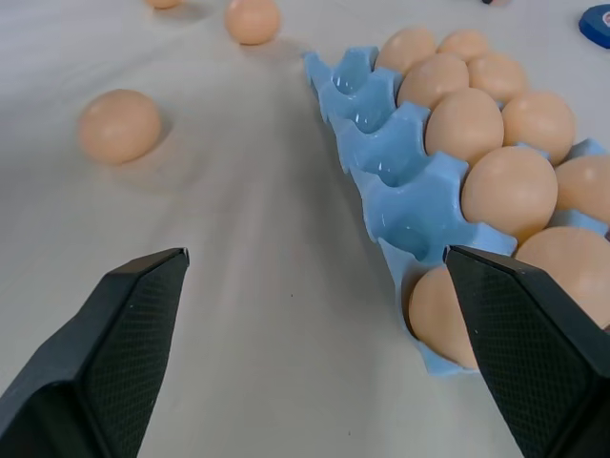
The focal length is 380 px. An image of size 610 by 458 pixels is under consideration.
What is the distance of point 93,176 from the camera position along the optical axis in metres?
0.23

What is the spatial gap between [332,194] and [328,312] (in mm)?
77

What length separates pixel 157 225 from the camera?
20.5 cm

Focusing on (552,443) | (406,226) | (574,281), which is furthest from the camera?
(406,226)

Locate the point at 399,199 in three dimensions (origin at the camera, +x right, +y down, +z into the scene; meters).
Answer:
(0.050, -0.014, 0.188)

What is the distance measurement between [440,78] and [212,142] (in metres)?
0.15

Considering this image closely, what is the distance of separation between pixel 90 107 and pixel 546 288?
0.24 m

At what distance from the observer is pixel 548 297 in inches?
2.66

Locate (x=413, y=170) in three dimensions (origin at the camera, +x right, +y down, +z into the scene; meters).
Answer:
(0.062, -0.031, 0.206)

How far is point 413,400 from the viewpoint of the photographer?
0.487 ft

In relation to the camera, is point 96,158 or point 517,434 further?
point 96,158

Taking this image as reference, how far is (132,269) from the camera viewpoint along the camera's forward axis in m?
0.08

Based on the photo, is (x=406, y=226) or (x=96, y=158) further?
(x=96, y=158)

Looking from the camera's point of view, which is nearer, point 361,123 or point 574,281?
point 574,281

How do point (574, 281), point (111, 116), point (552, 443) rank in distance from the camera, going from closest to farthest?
1. point (552, 443)
2. point (574, 281)
3. point (111, 116)

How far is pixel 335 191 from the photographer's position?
22.4 centimetres

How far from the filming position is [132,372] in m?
0.07

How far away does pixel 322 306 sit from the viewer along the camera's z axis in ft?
0.57

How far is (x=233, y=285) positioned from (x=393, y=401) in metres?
0.09

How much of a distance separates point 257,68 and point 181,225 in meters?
0.18

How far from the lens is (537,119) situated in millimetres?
203

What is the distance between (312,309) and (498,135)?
131mm

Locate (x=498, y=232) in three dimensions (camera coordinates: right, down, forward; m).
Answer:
(0.085, 0.002, 0.161)
